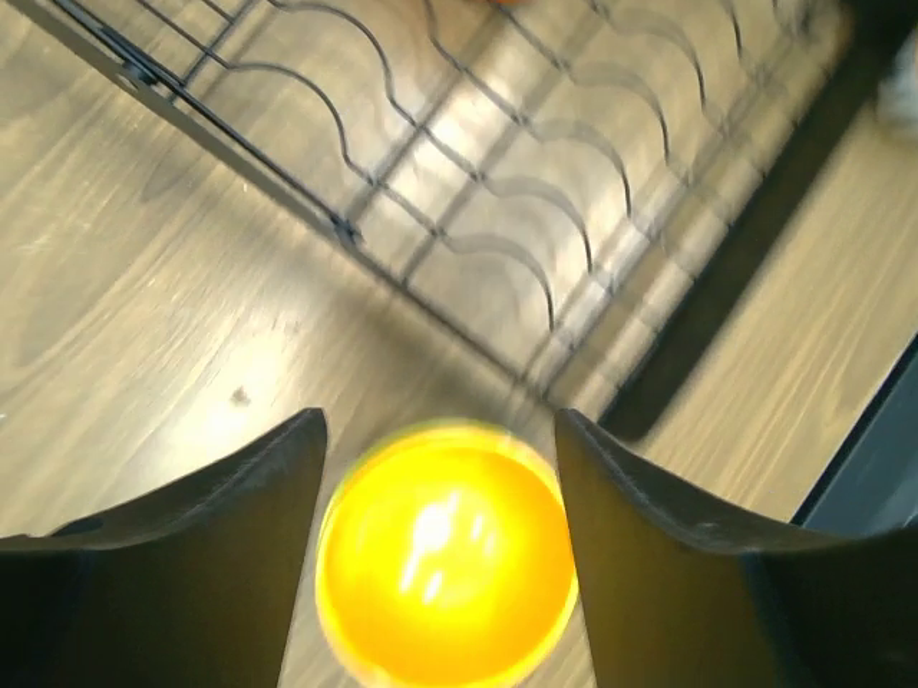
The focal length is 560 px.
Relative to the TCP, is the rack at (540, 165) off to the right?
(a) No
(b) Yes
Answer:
b
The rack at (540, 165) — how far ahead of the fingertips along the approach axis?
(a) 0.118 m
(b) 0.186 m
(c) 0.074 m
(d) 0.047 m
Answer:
b
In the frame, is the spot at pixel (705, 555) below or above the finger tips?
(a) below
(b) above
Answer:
a
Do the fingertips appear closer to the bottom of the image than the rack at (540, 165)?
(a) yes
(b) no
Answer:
a
